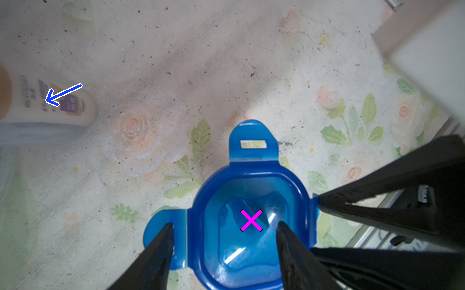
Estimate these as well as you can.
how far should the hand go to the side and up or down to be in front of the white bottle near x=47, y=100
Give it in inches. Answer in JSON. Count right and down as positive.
{"right_in": -6.3, "down_in": -2.1}
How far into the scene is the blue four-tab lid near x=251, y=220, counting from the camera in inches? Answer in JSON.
{"value_in": 4.1}
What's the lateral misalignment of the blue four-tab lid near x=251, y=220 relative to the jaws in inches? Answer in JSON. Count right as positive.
{"right_in": 0.6}
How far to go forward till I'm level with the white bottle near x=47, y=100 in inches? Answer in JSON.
{"value_in": 3.2}
